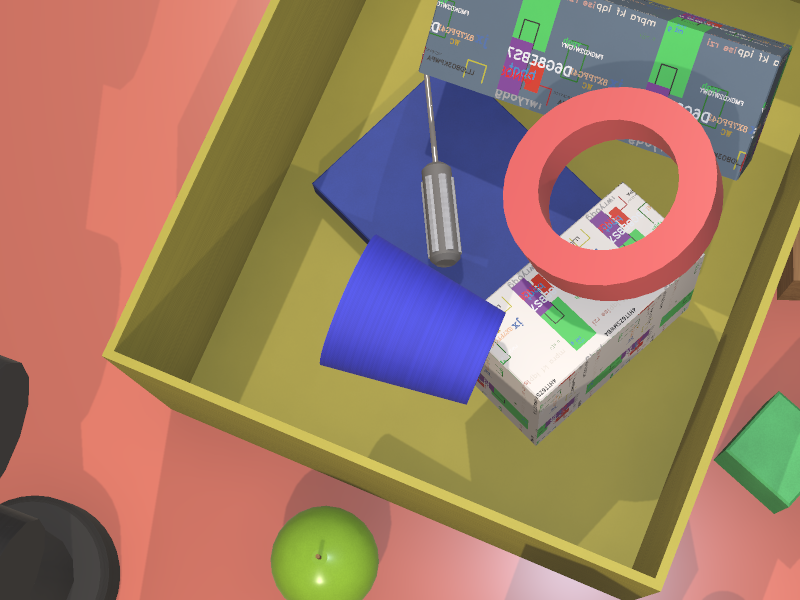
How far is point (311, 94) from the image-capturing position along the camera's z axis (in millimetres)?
918

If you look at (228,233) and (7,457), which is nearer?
(7,457)

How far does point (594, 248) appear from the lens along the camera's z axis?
0.806m

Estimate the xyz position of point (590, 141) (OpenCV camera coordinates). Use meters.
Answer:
(0.106, -0.088, 0.811)

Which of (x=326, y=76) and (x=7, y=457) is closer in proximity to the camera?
(x=7, y=457)

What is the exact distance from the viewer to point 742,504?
0.873m

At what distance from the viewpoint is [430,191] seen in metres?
0.882

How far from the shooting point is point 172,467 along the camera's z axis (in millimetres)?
897

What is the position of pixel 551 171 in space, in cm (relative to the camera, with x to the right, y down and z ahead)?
(8.4, -7.1, 80.7)

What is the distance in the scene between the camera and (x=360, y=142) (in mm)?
913

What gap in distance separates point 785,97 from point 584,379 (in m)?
0.253

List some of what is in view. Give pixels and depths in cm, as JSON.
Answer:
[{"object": "box", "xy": [611, 54], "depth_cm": 82.1}, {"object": "screwdriver", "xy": [439, 202], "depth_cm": 87.9}]

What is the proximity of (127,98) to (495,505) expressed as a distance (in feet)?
1.166

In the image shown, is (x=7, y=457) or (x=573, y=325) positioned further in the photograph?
(x=573, y=325)

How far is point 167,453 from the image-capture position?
89.9 cm

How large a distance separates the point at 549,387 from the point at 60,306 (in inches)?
13.11

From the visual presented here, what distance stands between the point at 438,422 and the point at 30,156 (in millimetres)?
318

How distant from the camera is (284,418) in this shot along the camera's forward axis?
2.943 feet
